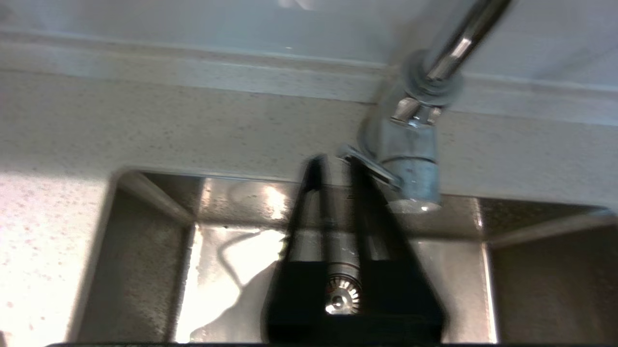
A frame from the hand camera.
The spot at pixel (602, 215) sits 309mm from the camera.
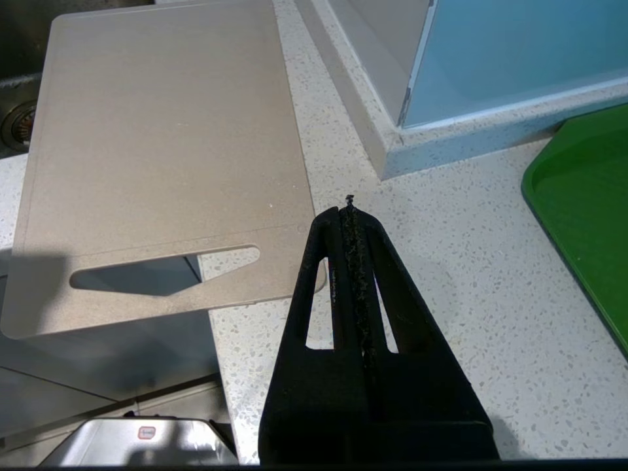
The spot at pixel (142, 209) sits 350mm from the camera.
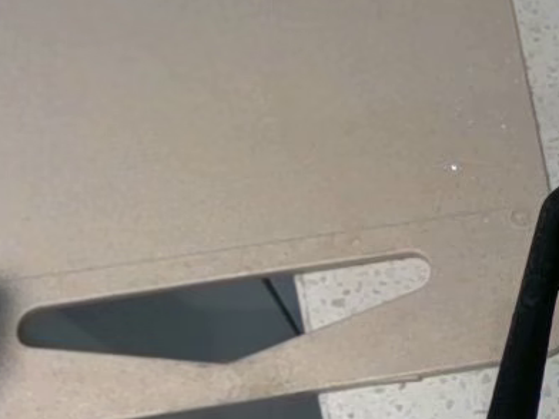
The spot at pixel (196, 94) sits 395mm from the camera.
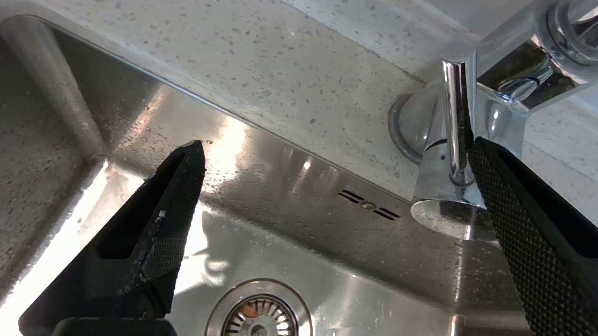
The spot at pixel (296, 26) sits 231mm from the camera.
